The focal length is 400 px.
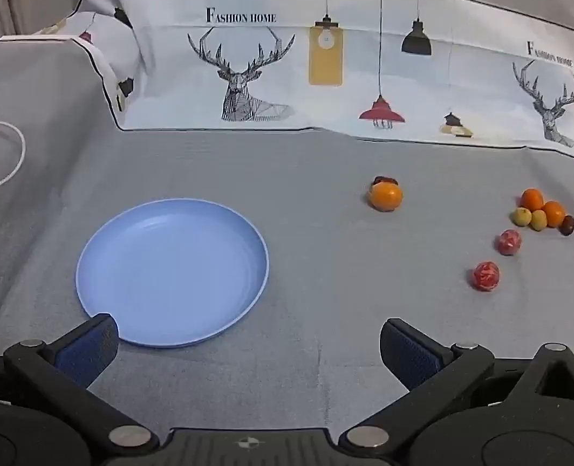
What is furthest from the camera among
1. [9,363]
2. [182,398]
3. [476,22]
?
[476,22]

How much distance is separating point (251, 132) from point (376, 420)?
1.965 ft

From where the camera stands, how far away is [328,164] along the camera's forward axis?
571 mm

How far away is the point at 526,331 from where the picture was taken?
0.371 metres

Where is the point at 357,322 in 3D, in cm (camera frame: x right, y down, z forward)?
(7.0, 8.6, 38.2)

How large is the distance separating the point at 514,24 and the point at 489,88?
146mm

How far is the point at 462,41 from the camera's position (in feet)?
2.086

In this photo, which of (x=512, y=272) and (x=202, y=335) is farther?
(x=512, y=272)

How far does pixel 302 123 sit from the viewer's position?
64.9 cm

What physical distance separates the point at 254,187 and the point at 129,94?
0.318 metres

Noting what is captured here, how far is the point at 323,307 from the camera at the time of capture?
394 millimetres

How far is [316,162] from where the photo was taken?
0.573 metres

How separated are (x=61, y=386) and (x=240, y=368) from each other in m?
0.288

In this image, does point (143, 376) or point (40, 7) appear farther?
point (40, 7)

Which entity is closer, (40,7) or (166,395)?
(166,395)

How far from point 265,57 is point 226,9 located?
117 millimetres

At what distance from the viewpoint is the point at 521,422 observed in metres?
0.057

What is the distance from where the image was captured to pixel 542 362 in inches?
3.04

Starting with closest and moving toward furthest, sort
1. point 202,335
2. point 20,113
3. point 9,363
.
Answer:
point 9,363
point 202,335
point 20,113

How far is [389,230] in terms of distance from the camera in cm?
48.0

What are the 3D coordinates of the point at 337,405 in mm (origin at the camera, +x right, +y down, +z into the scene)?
(45, 145, 316)

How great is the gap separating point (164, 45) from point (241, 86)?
0.163 m

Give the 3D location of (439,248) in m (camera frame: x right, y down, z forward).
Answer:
(0.183, 0.019, 0.460)
